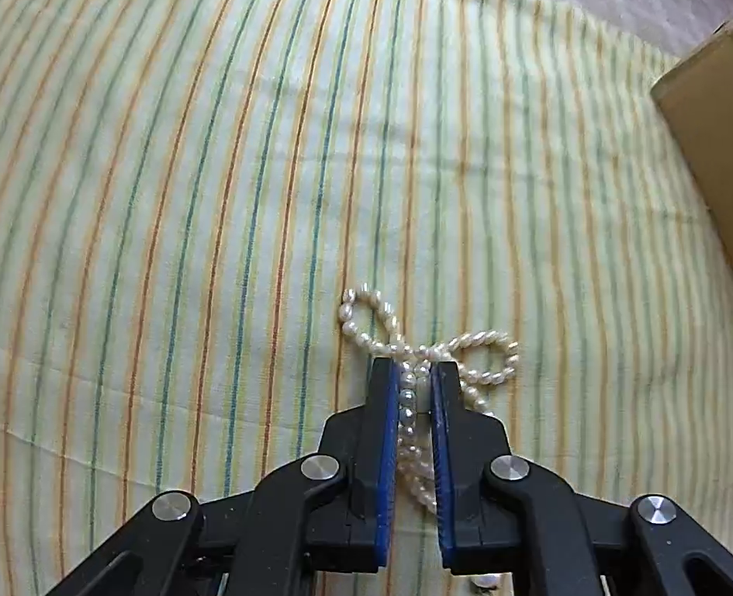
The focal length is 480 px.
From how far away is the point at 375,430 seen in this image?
0.09 m

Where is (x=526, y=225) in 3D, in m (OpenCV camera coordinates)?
(0.055, -0.025, 0.158)

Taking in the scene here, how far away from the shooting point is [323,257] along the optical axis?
5.40 inches

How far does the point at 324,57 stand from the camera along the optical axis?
5.95 inches

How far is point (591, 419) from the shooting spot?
0.15m

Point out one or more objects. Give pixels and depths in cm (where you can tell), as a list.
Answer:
- striped cloth (98, 191): 12.2 cm
- pearl necklace (464, 352)

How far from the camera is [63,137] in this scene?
121 millimetres

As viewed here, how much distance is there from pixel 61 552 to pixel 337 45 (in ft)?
0.61

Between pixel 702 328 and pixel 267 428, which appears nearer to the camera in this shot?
pixel 267 428

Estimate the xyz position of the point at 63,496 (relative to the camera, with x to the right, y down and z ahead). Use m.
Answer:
(-0.083, 0.055, 0.103)

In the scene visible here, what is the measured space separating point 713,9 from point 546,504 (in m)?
0.44

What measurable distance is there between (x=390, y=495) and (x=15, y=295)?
11.3cm

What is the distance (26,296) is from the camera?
0.11 m

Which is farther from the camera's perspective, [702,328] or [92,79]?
[702,328]

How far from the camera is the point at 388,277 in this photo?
14.1 cm

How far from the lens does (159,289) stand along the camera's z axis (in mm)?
123

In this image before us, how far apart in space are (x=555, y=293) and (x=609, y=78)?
12.1 centimetres
